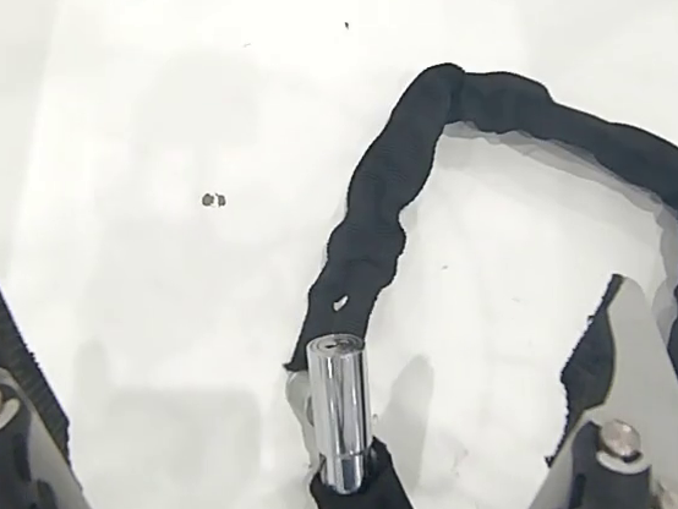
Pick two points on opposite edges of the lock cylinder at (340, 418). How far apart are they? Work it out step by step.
Real span: about 5.0 cm
Edges: (334, 335), (347, 493)
Span in pixels = sqrt((347 - 334)^2 + (493 - 335)^2) = 159 px
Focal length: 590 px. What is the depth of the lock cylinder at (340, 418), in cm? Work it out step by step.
Distance = focal length * real span / span in pixels = 590 * 5.0 / 159 = 18.6 cm
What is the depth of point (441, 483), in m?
0.212
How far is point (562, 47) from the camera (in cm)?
27.7
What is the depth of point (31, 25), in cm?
25.7
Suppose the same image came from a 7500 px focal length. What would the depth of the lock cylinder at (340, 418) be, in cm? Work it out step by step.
Distance = focal length * real span / span in pixels = 7500 * 5.0 / 159 = 235.8 cm
